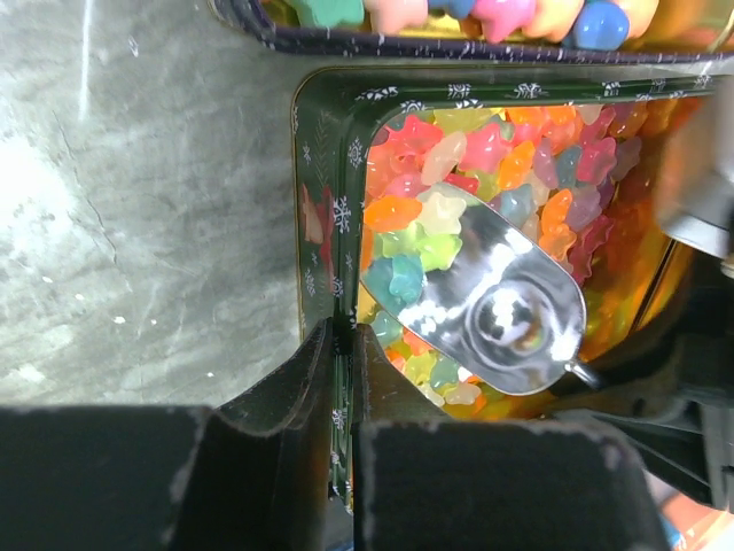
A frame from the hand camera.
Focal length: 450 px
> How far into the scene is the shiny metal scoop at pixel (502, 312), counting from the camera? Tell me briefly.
Maybe 17.9 cm.
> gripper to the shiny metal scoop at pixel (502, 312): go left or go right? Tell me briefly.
Pretty sure it's right.
